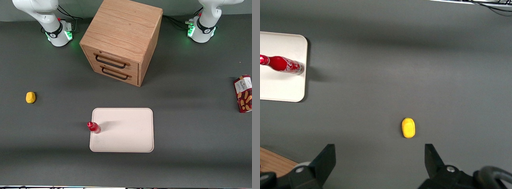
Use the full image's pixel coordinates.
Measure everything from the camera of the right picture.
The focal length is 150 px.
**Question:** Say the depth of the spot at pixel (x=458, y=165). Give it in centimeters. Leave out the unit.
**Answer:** 63.8

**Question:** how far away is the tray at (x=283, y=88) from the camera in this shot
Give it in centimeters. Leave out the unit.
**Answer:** 60.7

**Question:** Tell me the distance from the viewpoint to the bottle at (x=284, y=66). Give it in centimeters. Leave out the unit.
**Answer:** 49.4

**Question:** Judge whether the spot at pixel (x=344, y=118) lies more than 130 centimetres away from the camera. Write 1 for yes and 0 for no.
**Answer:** 0

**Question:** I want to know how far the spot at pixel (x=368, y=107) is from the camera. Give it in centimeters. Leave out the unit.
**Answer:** 61.9

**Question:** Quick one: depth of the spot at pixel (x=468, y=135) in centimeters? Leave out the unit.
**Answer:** 63.5

